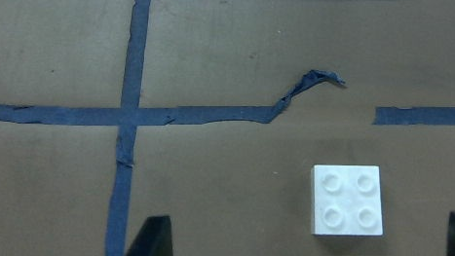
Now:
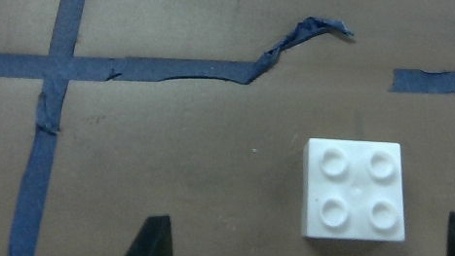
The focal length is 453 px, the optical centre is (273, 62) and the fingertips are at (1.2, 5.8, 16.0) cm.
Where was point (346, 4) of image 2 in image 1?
[339, 58]
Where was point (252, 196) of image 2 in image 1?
[275, 206]
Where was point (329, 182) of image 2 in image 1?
[329, 196]
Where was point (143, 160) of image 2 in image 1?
[195, 183]
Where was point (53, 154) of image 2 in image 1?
[130, 181]
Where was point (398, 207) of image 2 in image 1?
[377, 212]
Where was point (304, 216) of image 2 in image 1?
[312, 220]
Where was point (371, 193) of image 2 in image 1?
[358, 202]
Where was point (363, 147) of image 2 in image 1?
[353, 170]
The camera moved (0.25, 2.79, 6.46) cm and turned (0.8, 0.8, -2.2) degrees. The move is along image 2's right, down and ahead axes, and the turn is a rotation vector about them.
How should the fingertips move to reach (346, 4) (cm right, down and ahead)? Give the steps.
Match in image 1: (339, 58)
Lens distortion: small
Without the rotation = (339, 58) rotated by (-0.8, -0.8, 2.2) degrees = (333, 67)
Disparity in y = 67 − 4 = 63 px
Pixels from centre = 67 − 62 = 5 px
Depth = (focal length × move down − pixels from centre × move ahead) ÷ disparity = (453 × 2.79 − 5 × 6.46) ÷ 63 = (1263.87 − 32.3) ÷ 63 = 1231.57 ÷ 63 = 19.5 cm
Right of the camera = (x − centre x) × depth ÷ focal length = (346 − 273) × 19.5 ÷ 453 = 3.1 cm
Down from the camera = (y − centre y) × depth ÷ focal length = (4 − 62) × 19.5 ÷ 453 = -2.5 cm
From the fingertips = (right, down, depth) − fingertips = (3.1, -2.5, 19.5) − (1.2, 5.8, 16.0) = (1.9, -8.3, 3.5) cm
Between the fingers? no
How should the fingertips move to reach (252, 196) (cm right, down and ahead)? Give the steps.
Match in image 1: (275, 206)
Lens distortion: small
Without the rotation = (275, 206) rotated by (-0.8, -0.8, 2.2) degrees = (263, 213)
Disparity in y = 213 − 196 = 17 px
Pixels from centre = 213 − 62 = 151 px
Depth = (focal length × move down − pixels from centre × move ahead) ÷ disparity = (453 × 2.79 − 151 × 6.46) ÷ 17 = (1263.87 − 975.46) ÷ 17 = 288.41 ÷ 17 = 17.0 cm
Right of the camera = (x − centre x) × depth ÷ focal length = (252 − 273) × 17.0 ÷ 453 = -0.8 cm
Down from the camera = (y − centre y) × depth ÷ focal length = (196 − 62) × 17.0 ÷ 453 = 5.0 cm
From the fingertips = (right, down, depth) − fingertips = (-0.8, 5.0, 17.0) − (1.2, 5.8, 16.0) = (-2.0, -0.8, 1.0) cm
Between the fingers? maybe
